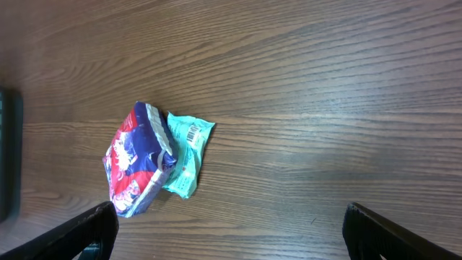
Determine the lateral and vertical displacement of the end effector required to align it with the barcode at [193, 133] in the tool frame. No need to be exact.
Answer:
Left by 0.06 m and down by 0.08 m
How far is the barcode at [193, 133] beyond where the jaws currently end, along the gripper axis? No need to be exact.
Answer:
0.25 m
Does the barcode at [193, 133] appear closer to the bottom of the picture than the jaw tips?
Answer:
No
